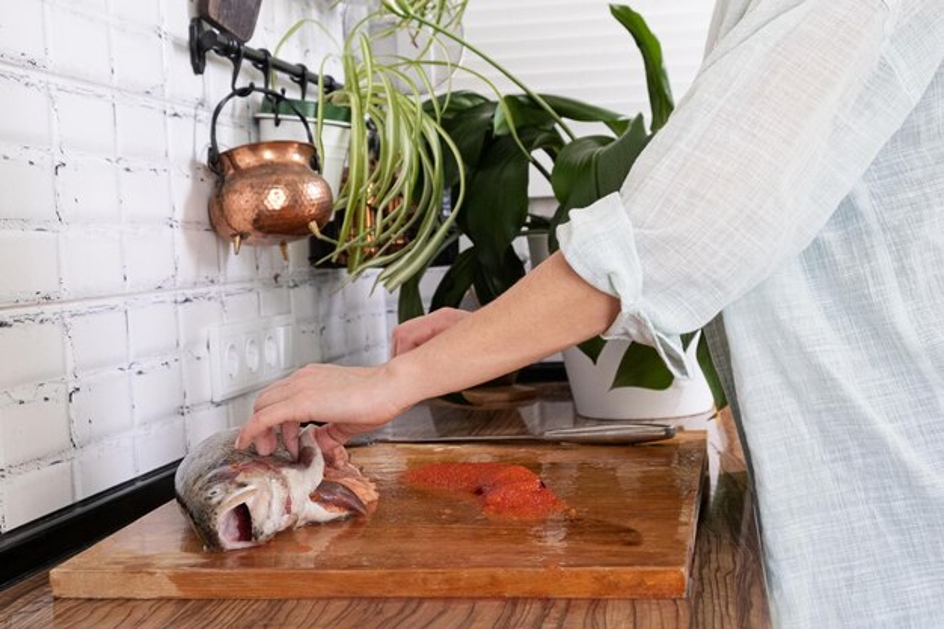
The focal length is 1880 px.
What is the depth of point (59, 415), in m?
1.75
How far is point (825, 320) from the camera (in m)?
1.56
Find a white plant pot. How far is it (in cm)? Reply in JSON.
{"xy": [631, 395], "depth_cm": 231.5}
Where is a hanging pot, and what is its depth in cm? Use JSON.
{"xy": [266, 187], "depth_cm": 202.7}
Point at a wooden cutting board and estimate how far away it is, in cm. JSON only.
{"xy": [439, 536], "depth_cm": 164.5}
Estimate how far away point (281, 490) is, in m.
1.67
